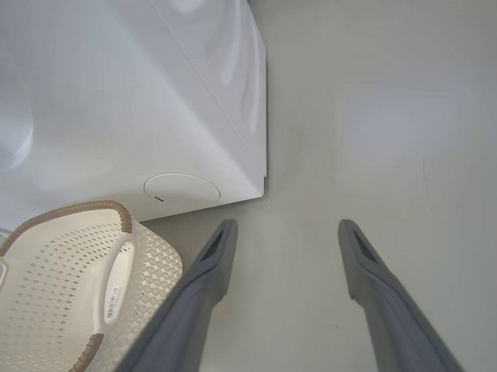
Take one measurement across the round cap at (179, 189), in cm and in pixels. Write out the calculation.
Physical size ≈ 10.5 cm
Edges: (147, 180), (216, 201)
Size in pixels = √((216 - 147)² + (201 - 180)²) = 72 px
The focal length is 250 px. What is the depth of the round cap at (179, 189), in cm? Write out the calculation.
Depth = focal length · physical size / size in pixels = 250 · 10.5 / 72 = 36.5 cm
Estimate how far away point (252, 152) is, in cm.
38.2
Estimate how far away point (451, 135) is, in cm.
36.2
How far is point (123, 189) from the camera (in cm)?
36.2
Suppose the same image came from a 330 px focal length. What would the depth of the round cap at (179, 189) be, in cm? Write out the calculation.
Depth = focal length · physical size / size in pixels = 330 · 10.5 / 72 = 48.1 cm
